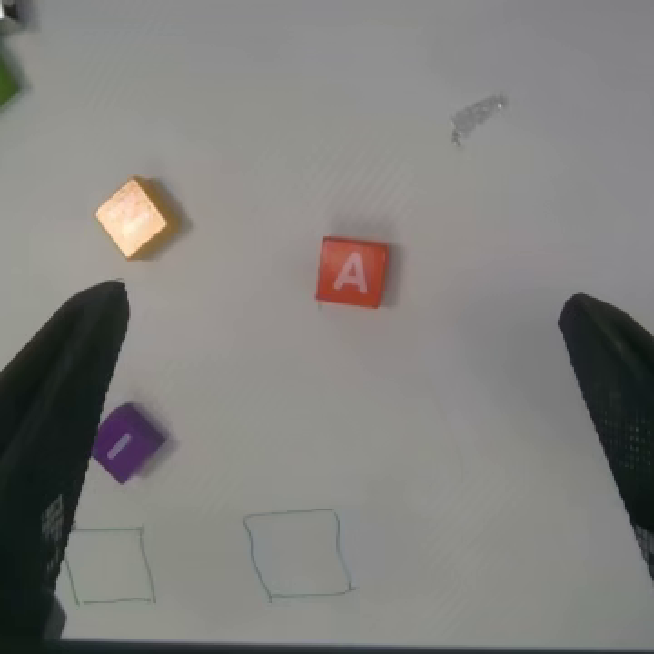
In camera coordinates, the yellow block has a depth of twenty-nine centimetres.
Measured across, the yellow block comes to three centimetres.
